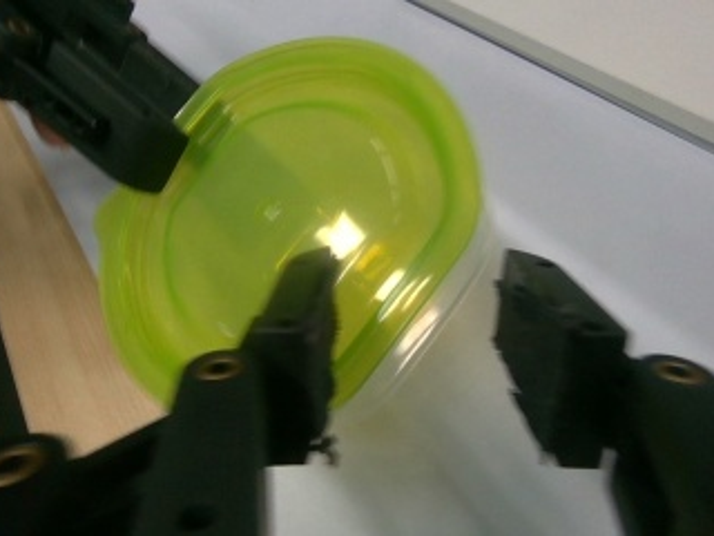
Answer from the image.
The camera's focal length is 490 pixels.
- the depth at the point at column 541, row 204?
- 7.6 in
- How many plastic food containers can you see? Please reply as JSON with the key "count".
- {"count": 1}
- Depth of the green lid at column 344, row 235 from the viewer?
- 5.0 in
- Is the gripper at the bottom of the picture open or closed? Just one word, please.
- Open
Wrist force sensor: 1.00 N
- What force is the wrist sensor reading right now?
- 1.00 N
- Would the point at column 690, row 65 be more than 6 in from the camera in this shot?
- yes
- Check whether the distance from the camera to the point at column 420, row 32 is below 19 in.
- yes
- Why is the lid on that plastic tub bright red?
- The lid isn't red; it's a see-through yellow-green.
